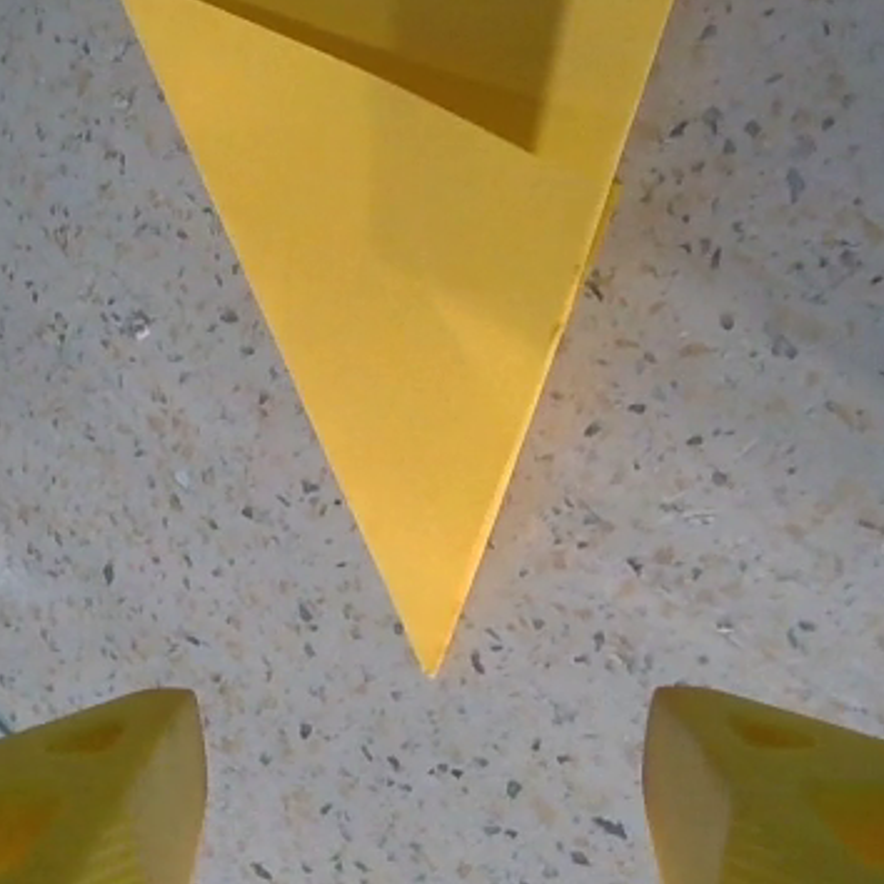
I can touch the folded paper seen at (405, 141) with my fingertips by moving 0.2 cm left, 3.7 cm up and 8.8 cm forward.
